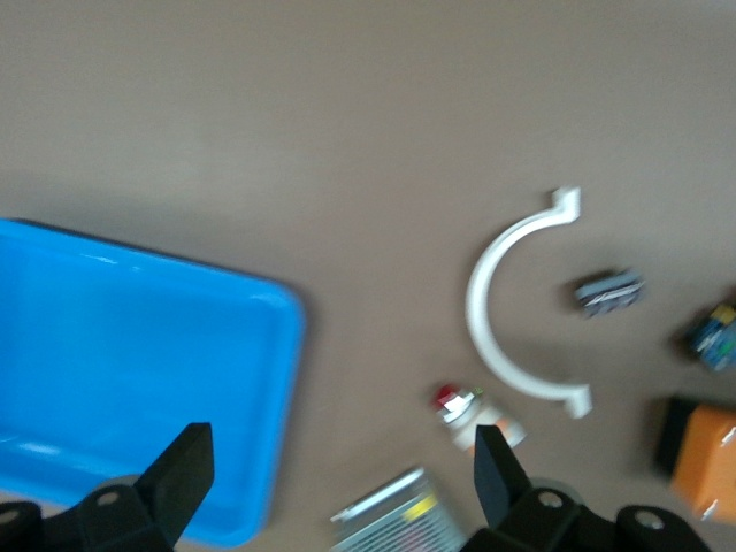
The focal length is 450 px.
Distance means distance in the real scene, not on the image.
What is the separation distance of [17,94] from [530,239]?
478 millimetres

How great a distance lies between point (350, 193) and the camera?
39.6 cm

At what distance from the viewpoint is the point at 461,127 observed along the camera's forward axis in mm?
381

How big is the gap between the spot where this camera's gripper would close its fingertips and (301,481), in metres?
0.314

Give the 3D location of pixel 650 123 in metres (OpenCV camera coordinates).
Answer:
(0.235, -0.133, 0.372)

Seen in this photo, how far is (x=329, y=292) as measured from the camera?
410 mm

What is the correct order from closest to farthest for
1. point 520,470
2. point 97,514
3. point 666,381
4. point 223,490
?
point 97,514 < point 520,470 < point 666,381 < point 223,490

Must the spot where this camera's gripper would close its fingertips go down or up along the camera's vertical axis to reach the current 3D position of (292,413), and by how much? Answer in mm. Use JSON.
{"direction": "down", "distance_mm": 66}

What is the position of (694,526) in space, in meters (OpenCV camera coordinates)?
(0.310, 0.236, 0.426)

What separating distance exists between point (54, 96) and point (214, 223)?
0.598ft

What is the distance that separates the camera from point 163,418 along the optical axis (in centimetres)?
43.7

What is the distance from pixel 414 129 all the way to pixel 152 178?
0.241m

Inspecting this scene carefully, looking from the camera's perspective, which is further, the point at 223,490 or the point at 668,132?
the point at 223,490

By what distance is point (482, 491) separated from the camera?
0.459ft

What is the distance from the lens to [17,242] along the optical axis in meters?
0.416

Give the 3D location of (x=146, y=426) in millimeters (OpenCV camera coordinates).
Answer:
(-223, 144, 439)

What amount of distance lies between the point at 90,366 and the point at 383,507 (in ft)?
1.033

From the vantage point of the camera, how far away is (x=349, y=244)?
40.2cm

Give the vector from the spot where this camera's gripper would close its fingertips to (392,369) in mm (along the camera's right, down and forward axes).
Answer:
(30, 21, 254)

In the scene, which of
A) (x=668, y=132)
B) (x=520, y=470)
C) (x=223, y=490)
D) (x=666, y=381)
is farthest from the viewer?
(x=223, y=490)

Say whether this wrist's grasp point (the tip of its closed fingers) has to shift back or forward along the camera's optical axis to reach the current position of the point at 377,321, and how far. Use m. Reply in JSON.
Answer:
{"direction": "forward", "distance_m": 0.248}

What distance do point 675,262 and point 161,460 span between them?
0.425 m

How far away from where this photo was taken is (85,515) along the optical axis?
0.098 meters

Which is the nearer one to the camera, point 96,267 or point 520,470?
point 520,470

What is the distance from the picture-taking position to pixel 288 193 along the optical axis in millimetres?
399

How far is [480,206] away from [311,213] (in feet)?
0.491

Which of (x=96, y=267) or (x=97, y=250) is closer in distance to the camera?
(x=97, y=250)
